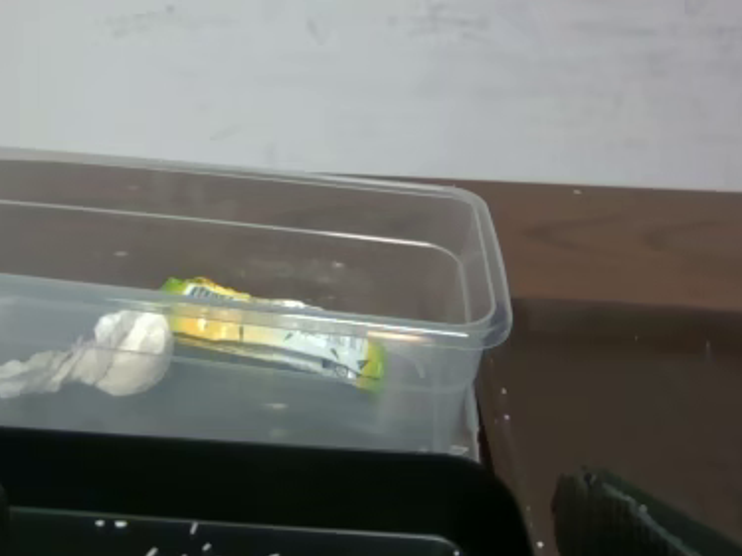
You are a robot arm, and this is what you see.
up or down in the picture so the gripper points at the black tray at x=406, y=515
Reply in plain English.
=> Down in the wrist-cam view.
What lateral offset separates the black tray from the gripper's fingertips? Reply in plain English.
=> 2.2 in right to line up with the black tray.
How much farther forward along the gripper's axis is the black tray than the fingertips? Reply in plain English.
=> That'd be 5.1 in.
